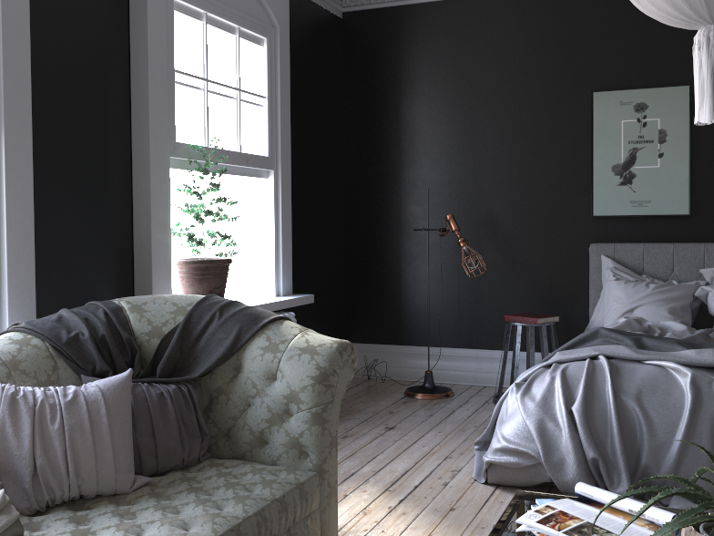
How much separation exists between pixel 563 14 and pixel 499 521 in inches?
220

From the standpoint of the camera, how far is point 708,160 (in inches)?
260

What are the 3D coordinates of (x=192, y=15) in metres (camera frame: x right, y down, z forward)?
(-1.08, -1.66, 5.27)

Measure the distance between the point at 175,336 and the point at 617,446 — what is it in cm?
228

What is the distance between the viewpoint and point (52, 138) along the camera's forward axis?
13.9ft

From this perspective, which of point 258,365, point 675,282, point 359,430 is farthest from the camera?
point 675,282

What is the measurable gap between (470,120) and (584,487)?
539 cm

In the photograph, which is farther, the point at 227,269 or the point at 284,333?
the point at 227,269

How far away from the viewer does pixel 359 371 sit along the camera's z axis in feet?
25.6

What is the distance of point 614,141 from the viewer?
681 centimetres

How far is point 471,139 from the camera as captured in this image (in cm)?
733

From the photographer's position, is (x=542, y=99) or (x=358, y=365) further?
(x=358, y=365)

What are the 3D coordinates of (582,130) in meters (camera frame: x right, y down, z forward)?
(1.94, -1.18, 6.95)

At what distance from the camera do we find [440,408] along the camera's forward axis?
21.2 ft

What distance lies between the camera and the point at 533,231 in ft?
23.5

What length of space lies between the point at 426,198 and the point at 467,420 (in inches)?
91.1

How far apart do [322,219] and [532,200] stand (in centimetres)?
189

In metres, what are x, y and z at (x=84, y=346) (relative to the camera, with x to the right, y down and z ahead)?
(-1.16, 0.34, 3.44)

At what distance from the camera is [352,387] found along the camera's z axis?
24.1 feet

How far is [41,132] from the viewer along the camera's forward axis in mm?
4163

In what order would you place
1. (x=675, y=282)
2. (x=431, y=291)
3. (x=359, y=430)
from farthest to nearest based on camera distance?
1. (x=431, y=291)
2. (x=675, y=282)
3. (x=359, y=430)

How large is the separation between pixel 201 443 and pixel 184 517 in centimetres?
70

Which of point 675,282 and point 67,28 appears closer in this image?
point 67,28
